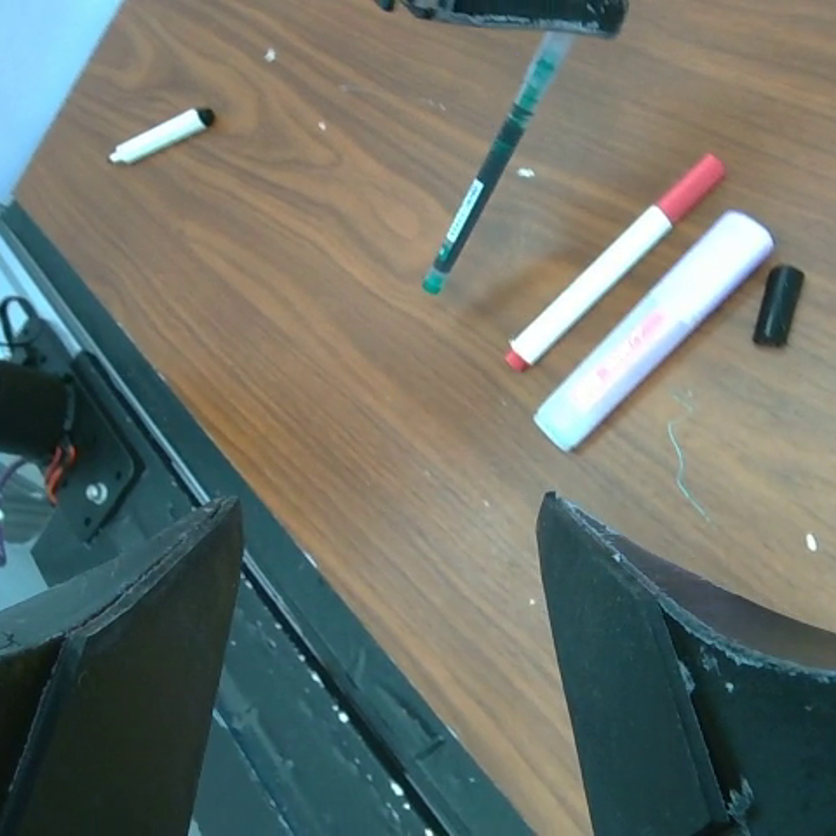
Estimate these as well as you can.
Work out how far left or right the small black cap at (784, 283) is from the claw.
15.3 cm to the right
how far do the fingers have to go forward to get to the pink marker at (655, 222)
17.6 cm
My fingers vs the red cap at (702, 178): how far apart, left to right?
13.3 cm to the right
